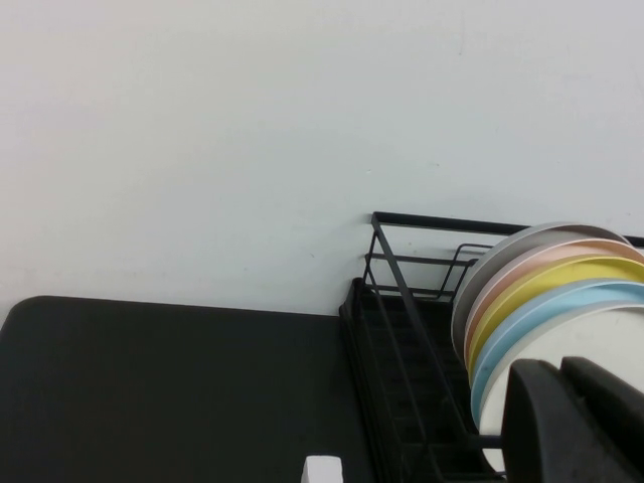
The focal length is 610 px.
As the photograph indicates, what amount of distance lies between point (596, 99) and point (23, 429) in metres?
0.605

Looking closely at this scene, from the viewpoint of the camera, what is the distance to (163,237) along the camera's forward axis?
0.642m

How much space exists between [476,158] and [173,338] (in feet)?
1.192

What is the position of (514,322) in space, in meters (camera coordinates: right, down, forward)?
(0.159, 0.059, 0.493)

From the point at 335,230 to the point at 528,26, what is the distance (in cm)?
27.2

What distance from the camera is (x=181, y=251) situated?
0.654 metres

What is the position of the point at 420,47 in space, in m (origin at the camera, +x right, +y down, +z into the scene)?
(0.093, -0.185, 0.559)

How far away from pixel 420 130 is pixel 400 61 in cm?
7.3

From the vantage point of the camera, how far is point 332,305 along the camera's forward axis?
718 mm

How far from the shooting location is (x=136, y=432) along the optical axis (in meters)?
0.522

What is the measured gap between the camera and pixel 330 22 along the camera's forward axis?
1.768 feet

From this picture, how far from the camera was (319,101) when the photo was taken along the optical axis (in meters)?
0.577

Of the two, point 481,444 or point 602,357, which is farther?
point 602,357

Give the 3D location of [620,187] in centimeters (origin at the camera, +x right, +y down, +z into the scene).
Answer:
(33.0, -6.8, 66.9)

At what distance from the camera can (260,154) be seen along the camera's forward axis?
601mm

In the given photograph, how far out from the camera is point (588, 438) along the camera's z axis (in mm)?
82

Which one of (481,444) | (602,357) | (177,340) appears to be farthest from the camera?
(177,340)

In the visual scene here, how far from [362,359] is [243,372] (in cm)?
12.3

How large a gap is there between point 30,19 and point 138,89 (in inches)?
3.95

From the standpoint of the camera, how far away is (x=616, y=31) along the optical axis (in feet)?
1.872

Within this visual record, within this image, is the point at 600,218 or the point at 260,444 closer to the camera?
the point at 260,444

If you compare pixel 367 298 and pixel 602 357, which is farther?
pixel 367 298

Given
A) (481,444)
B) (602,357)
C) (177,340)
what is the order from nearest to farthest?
(481,444) → (602,357) → (177,340)
